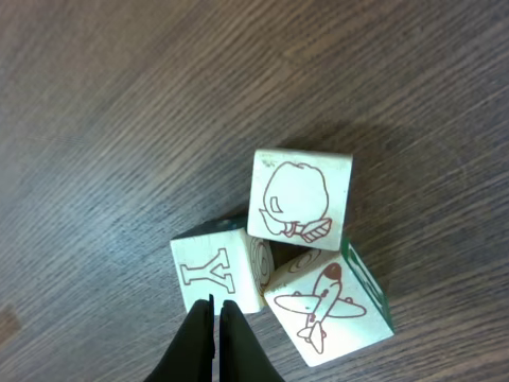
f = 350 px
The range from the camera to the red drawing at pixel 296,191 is 0.11 meters.
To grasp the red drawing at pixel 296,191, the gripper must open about 0.02 meters.
